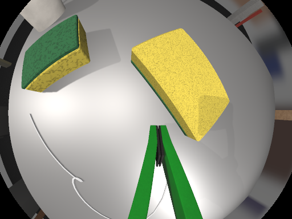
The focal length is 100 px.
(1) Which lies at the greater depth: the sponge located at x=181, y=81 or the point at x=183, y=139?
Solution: the point at x=183, y=139
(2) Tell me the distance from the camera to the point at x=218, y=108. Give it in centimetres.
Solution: 9.0 cm
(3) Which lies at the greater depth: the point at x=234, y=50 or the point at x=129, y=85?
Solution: the point at x=234, y=50
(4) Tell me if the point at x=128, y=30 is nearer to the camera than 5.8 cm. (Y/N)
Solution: N
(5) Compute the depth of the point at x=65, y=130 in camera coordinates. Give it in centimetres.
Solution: 8.8 cm
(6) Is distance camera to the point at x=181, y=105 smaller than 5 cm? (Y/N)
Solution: N
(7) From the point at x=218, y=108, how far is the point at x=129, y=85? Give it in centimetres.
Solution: 10.2 cm
